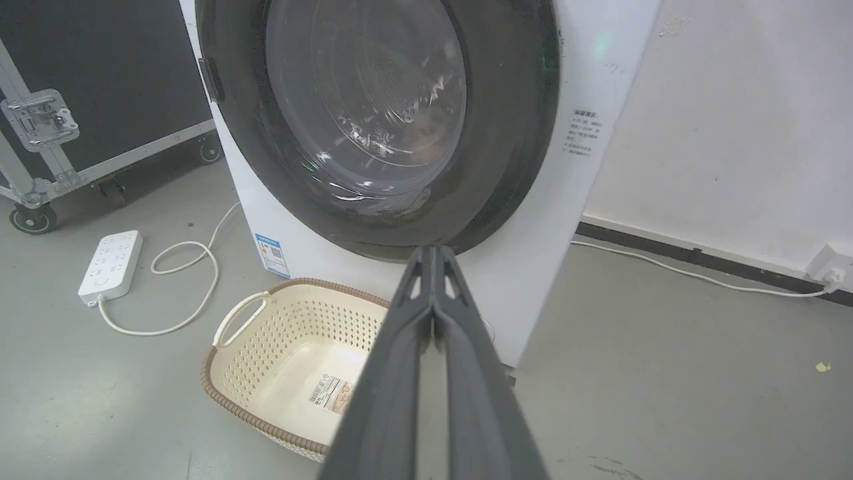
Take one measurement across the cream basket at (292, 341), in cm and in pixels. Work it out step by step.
Real span ≈ 25.2 cm
Edges: (256, 428), (319, 280)
Span in the image = √((319 - 256)² + (428 - 280)²) = 161 px
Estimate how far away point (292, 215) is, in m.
0.568
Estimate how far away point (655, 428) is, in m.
0.560
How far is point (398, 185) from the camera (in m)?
0.504
